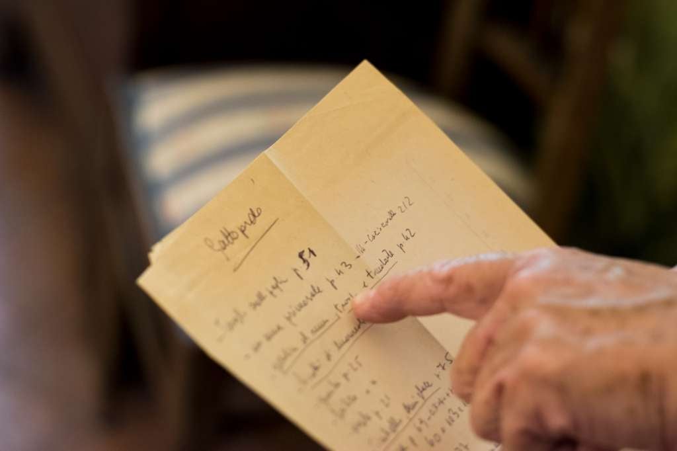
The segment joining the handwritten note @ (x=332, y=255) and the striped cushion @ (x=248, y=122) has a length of 0.578 metres.
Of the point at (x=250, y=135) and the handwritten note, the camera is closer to the handwritten note.
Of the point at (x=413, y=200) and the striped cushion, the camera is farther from the striped cushion.
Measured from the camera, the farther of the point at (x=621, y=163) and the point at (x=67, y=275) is the point at (x=67, y=275).
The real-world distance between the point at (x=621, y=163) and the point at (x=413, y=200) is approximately 0.814 metres.
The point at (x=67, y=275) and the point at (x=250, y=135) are 0.599 metres apart.
